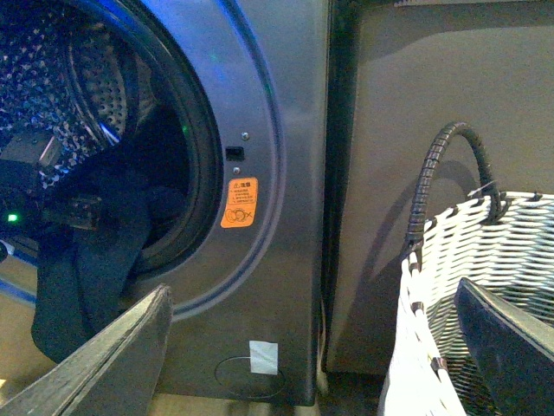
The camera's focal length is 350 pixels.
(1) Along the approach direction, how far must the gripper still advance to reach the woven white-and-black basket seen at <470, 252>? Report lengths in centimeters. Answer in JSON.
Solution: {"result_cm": 21.4}
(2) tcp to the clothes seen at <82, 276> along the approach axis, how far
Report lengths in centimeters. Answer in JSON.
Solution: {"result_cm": 26.5}
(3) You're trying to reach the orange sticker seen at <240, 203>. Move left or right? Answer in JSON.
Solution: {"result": "left"}
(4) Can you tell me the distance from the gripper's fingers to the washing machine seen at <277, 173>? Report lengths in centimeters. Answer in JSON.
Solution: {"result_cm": 25.8}
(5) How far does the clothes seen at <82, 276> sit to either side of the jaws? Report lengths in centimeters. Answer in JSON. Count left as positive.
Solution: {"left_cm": 26.1}
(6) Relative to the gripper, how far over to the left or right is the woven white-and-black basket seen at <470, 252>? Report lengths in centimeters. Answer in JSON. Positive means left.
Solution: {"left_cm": -19.3}
